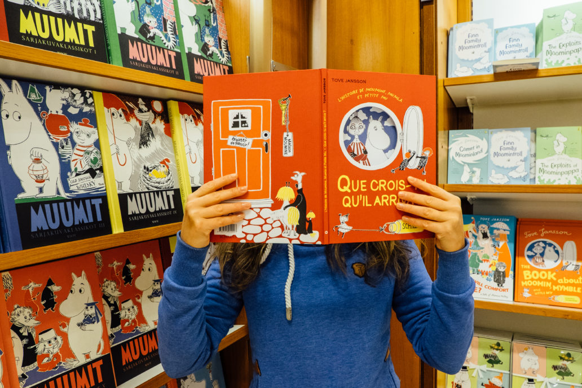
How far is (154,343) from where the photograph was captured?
1044 mm

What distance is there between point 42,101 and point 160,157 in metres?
0.31

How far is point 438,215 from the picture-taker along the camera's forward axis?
2.19 ft

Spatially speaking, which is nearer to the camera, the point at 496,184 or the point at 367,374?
the point at 367,374

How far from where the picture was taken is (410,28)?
1366 millimetres

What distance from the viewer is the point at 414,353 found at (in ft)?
4.59

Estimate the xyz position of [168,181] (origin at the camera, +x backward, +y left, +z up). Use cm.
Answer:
(-104, 35, 4)

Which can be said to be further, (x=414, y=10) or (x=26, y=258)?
(x=414, y=10)

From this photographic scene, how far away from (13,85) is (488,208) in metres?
1.68

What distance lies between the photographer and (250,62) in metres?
1.34

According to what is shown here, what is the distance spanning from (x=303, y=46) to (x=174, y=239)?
1041 mm

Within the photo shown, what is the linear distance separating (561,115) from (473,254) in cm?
69

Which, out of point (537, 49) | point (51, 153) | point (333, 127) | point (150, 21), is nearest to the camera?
point (333, 127)

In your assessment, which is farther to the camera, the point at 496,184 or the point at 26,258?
the point at 496,184

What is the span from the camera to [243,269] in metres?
0.84

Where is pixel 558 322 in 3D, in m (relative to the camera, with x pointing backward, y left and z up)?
(-1.49, -1.10, -0.53)

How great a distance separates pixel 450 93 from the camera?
1419 millimetres

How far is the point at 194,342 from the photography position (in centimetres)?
75

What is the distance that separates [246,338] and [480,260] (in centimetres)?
93

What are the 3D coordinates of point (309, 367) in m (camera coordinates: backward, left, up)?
(-0.81, -0.04, -0.39)

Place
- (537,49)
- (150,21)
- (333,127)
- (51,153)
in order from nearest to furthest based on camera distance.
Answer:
(333,127) < (51,153) < (150,21) < (537,49)

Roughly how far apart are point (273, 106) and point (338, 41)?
0.99 metres

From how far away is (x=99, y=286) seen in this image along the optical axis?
2.99 ft
